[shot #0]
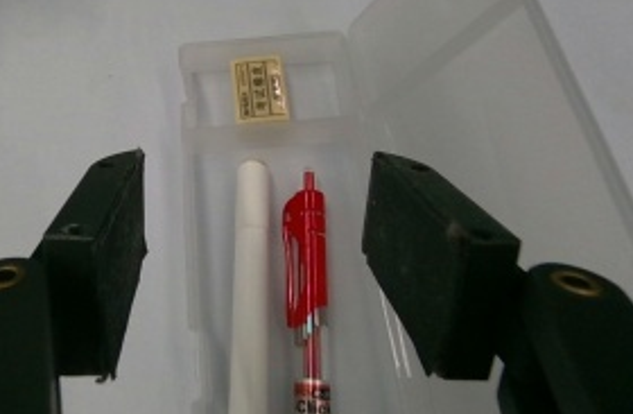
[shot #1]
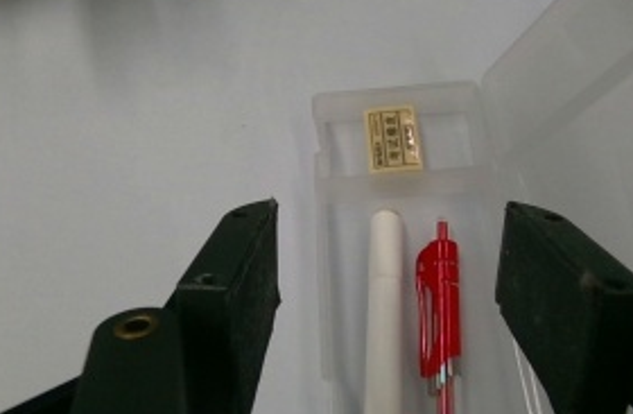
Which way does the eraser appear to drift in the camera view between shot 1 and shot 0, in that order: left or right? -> Left
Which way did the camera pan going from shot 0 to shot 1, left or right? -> Left
